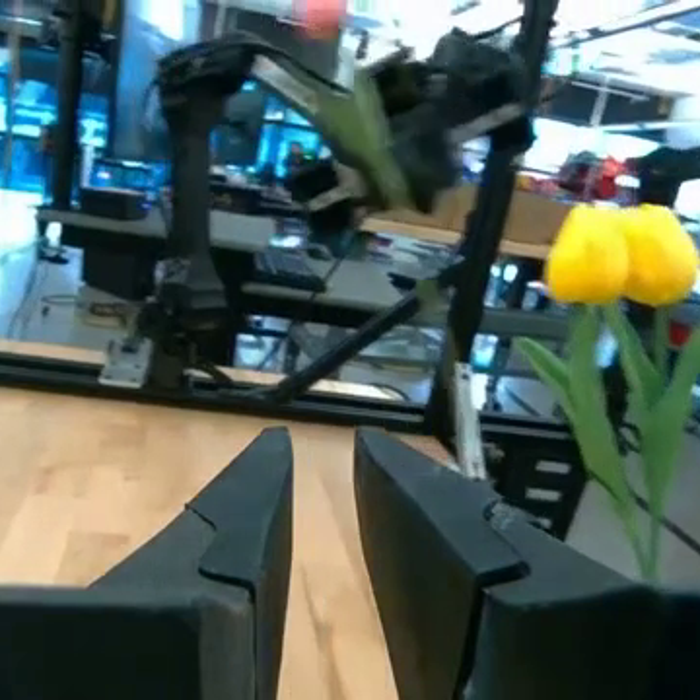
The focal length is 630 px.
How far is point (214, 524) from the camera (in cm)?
7.0
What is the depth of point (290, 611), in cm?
47.6
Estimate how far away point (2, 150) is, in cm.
524.4
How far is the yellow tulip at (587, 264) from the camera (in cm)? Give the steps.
True size ≈ 4.4 cm
Opposite edges: (587, 205), (587, 302)
Size in pixels = 302 - 205 = 97 px
Distance from the camera = focal length * true size / size in pixels = 630 * 4.4 / 97 = 28.6 cm
